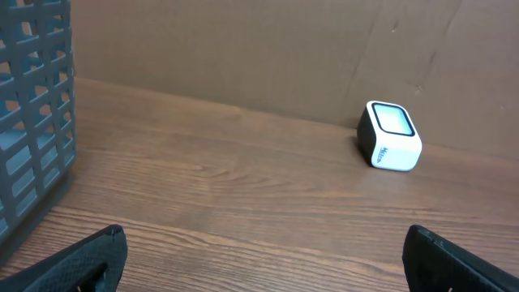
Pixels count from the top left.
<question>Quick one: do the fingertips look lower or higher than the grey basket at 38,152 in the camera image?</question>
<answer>lower</answer>
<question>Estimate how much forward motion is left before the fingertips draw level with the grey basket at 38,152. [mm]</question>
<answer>about 135 mm</answer>
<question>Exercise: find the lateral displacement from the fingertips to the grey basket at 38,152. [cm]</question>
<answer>left: 19.8 cm</answer>
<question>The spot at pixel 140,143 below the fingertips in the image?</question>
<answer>no</answer>
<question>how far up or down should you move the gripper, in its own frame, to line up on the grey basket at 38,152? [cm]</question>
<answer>down: 3.5 cm</answer>
